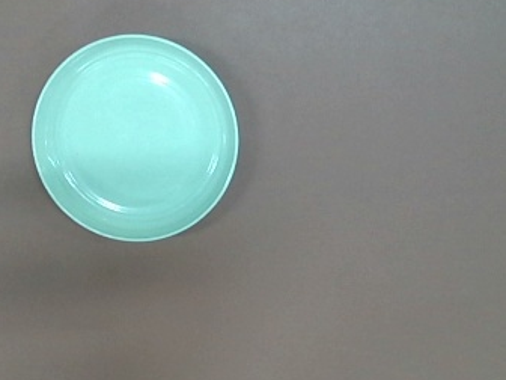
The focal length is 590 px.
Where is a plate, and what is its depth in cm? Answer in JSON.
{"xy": [134, 119], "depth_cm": 57.4}
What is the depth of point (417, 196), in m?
0.581
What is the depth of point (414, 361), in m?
0.618
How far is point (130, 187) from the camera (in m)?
0.586
